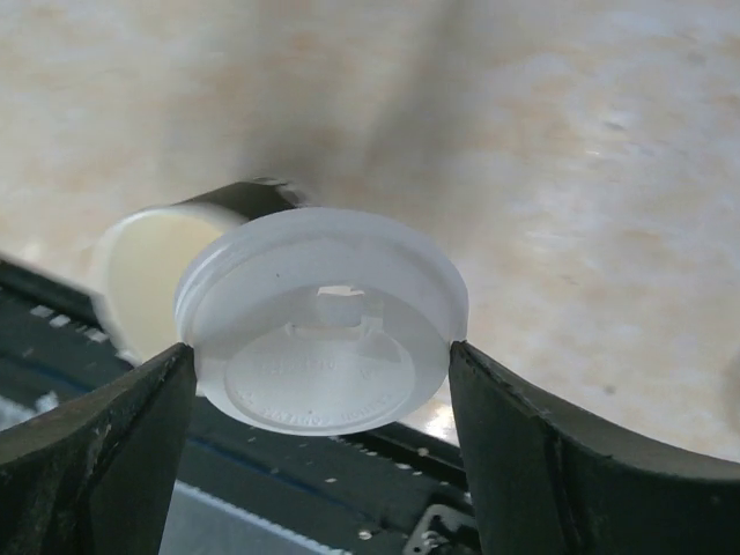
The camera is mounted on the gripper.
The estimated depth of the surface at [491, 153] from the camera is 10 in.
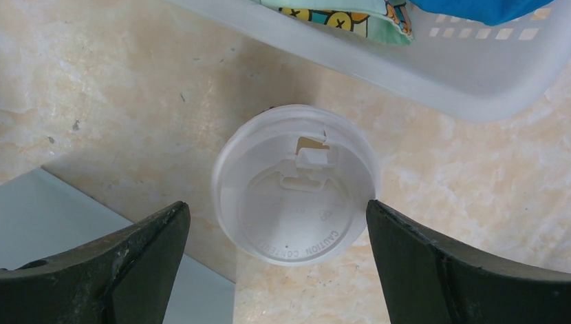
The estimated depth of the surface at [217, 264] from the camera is 12 in.
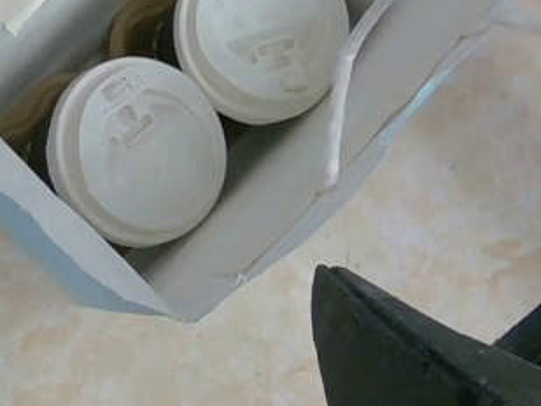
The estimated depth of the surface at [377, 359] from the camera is 5 in.
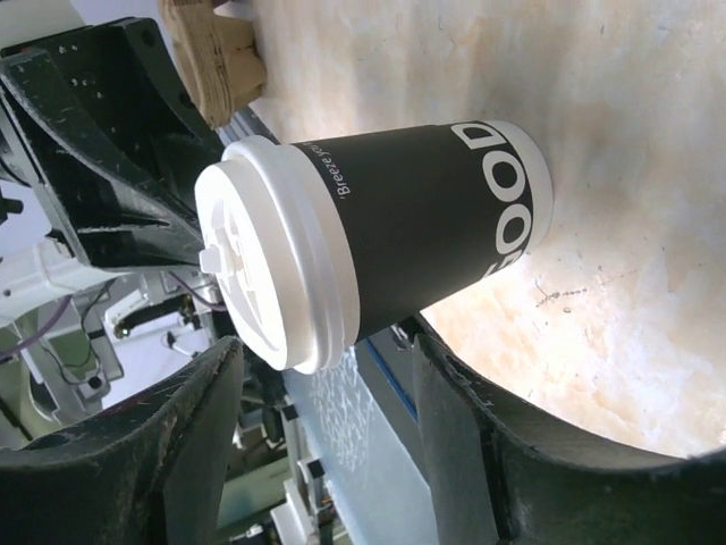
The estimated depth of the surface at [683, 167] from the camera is 6 in.
